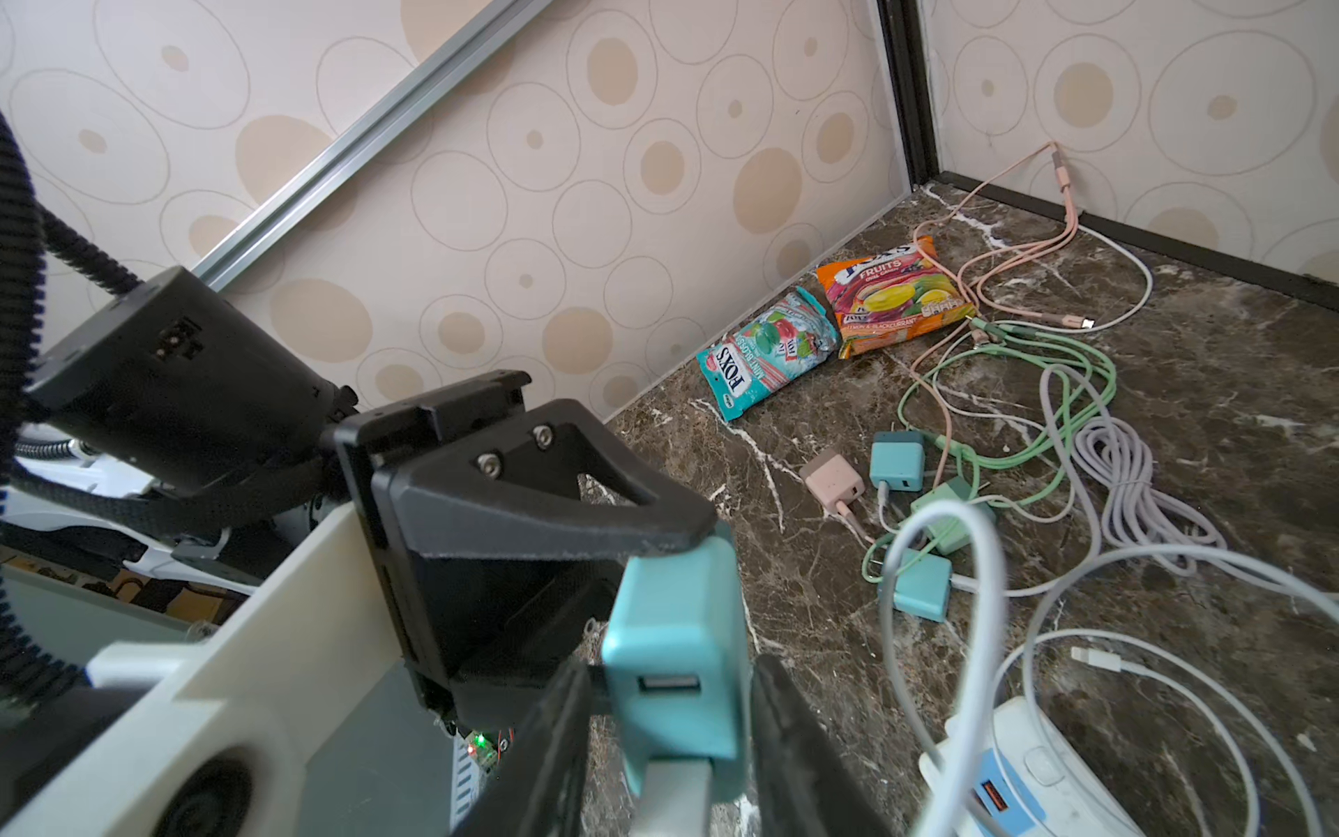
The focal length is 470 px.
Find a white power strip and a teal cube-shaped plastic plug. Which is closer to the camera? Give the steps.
White power strip: pixel (1039, 765), depth ~ 26.1 cm
Teal cube-shaped plastic plug: pixel (899, 448), depth ~ 41.5 cm
Compare the depths: 26.1 < 41.5
Closer: white power strip
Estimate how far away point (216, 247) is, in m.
0.489
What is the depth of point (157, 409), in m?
0.140
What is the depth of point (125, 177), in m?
0.458
